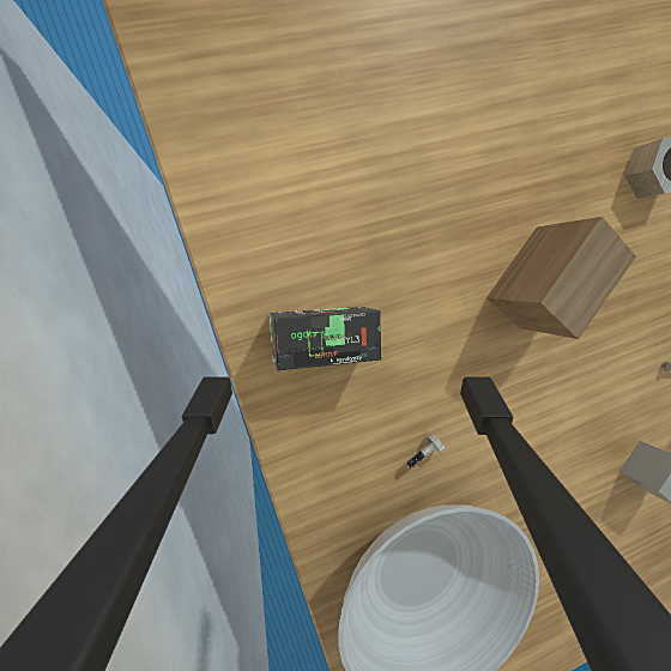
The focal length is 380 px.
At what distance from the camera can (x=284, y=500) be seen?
0.861ft

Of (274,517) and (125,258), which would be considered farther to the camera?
(274,517)

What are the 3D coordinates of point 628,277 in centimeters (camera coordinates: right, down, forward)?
(23.9, -4.7, 30.9)

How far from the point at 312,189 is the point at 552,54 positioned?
0.649 feet

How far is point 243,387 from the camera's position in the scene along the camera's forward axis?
24.4 cm

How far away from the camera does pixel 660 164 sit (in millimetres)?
275

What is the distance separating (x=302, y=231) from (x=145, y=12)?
0.138 metres

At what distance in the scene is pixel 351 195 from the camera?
0.243 metres

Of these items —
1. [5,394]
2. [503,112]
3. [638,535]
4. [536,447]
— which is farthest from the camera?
[638,535]

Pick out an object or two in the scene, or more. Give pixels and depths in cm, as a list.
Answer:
- bolt (427, 449): 27.4 cm
- box (325, 337): 21.8 cm
- block (562, 277): 23.0 cm
- nut (650, 169): 27.5 cm
- bowl (440, 593): 30.4 cm

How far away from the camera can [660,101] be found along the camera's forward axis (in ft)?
0.956

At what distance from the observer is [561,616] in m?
0.349

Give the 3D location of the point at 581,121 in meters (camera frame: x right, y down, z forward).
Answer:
(0.180, -0.156, 0.277)

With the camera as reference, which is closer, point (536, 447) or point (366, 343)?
point (366, 343)

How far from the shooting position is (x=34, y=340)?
185 mm

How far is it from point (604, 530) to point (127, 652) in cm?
38.4

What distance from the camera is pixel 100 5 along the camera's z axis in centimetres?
84.5

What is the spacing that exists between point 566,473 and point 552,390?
0.260 ft
